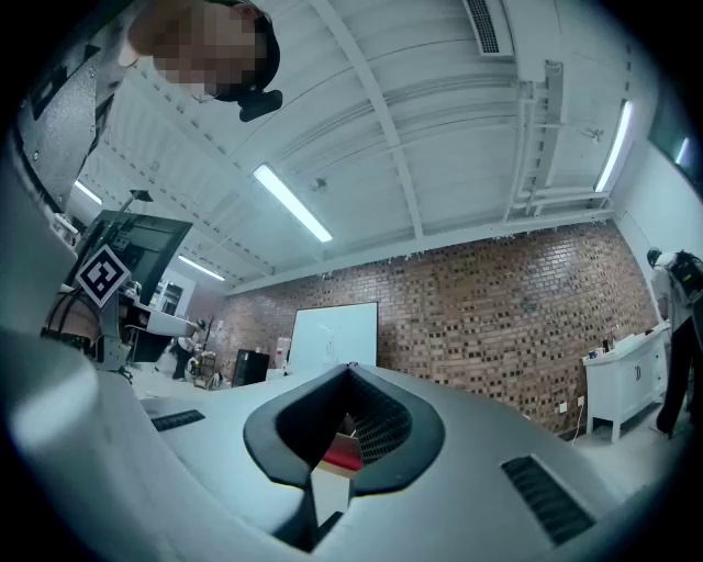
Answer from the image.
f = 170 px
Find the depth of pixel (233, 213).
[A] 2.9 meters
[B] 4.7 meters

A

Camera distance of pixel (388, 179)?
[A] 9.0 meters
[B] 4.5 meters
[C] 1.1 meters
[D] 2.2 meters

D

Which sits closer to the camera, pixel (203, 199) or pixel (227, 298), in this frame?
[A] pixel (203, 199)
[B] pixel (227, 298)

A

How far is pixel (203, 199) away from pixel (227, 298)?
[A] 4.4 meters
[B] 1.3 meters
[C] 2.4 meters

A

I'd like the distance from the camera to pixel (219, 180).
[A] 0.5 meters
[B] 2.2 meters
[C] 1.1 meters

B

